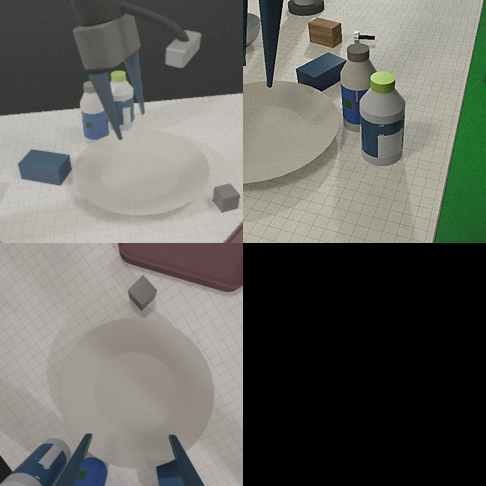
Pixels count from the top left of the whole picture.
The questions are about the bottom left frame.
- Euclidean distance the bottle at (41, 465) to the point at (148, 347) (cm): 22.7
- closer: the plate at (136, 392) or the block at (142, 292): block
- closer to viewer the bottle at (41, 465) vs the point at (5, 428): bottle at (41, 465)
- the plate at (136, 392) → the point at (211, 275) length (cm): 20.8
- sensor-to-point at (211, 438) distance (cm): 22.6
- farther object (the point at (57, 482) | the point at (201, 387)): point at (201, 387)
- the block at (142, 292) ↔ the point at (211, 438) distance (cm): 25.4
